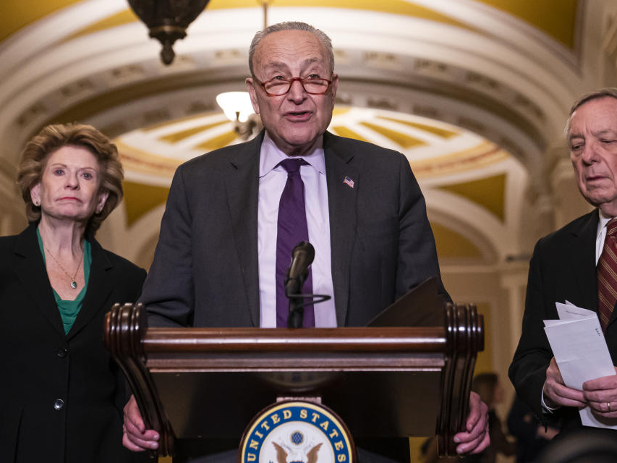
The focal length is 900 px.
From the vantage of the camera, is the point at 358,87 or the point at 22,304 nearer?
the point at 22,304

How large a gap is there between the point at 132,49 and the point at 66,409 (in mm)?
7465

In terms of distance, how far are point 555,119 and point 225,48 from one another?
3.53 m

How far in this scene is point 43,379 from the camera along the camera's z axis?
2.58 m

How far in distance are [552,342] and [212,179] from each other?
32.6 inches

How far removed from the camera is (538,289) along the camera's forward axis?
2.58 m

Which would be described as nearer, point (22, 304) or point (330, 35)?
point (22, 304)

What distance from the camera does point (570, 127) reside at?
98.5 inches

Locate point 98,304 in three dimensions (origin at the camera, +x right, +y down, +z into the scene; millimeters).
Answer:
(-630, 221, 2708)

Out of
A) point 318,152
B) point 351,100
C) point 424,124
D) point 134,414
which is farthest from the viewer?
point 424,124

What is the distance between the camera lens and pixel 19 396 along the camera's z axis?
256 centimetres

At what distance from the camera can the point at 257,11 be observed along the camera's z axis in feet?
30.2

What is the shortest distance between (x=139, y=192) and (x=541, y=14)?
9.07 meters

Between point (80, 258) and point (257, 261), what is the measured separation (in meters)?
1.23

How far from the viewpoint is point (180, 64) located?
32.7 ft

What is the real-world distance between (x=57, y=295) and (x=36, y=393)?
31 centimetres

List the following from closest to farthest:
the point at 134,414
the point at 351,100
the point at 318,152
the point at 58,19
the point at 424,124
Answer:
1. the point at 134,414
2. the point at 318,152
3. the point at 58,19
4. the point at 351,100
5. the point at 424,124

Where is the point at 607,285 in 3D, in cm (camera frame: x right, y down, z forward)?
(79, 14, 239)

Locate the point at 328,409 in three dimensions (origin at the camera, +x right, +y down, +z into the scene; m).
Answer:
(0.03, 0.28, 1.41)

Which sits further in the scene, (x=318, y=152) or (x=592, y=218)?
(x=592, y=218)

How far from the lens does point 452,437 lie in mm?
1544

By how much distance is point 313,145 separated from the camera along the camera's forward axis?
2.02 meters

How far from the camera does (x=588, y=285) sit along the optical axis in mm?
2407
